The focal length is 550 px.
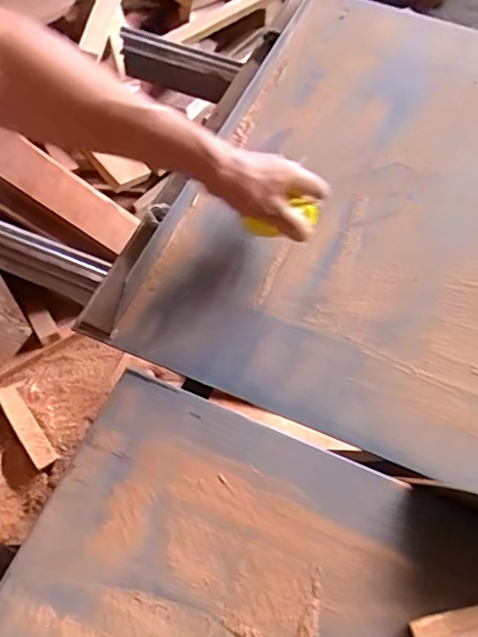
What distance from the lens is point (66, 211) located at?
1229 mm

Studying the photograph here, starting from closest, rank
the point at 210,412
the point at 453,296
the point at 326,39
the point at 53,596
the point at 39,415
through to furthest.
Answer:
1. the point at 53,596
2. the point at 210,412
3. the point at 453,296
4. the point at 326,39
5. the point at 39,415

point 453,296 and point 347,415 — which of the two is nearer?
point 347,415

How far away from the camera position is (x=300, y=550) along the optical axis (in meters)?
0.49

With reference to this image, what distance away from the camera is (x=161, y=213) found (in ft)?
2.13

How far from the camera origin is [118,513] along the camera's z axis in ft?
1.66

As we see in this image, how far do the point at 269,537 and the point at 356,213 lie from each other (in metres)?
0.39

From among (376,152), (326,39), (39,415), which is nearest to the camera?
(376,152)

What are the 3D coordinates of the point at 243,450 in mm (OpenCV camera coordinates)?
(4, 131, 540)

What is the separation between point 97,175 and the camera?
1.47 m

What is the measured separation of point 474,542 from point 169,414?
30.9cm

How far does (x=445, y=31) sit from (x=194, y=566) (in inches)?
33.66

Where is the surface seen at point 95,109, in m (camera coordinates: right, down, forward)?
(-0.111, -0.162, 0.434)

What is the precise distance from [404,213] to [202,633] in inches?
20.04

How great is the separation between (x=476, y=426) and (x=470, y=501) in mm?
87

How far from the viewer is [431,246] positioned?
65.4 centimetres

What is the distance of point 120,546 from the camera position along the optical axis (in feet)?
1.62

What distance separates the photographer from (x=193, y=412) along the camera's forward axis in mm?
555

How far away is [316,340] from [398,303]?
0.344 ft

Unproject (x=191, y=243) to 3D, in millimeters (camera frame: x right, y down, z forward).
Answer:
(-57, -89, 656)

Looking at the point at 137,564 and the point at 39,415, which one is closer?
the point at 137,564

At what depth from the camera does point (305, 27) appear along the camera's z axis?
889 mm

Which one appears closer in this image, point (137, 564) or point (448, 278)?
point (137, 564)
